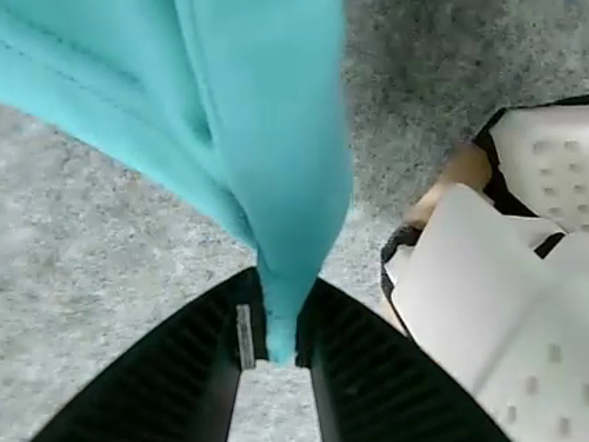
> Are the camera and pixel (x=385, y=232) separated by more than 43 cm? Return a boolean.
false
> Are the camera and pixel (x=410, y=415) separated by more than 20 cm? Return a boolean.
false
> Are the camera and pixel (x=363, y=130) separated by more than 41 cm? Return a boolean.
false
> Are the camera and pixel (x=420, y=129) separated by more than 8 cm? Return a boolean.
true
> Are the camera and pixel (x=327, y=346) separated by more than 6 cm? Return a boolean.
true
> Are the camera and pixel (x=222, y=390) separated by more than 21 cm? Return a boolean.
false
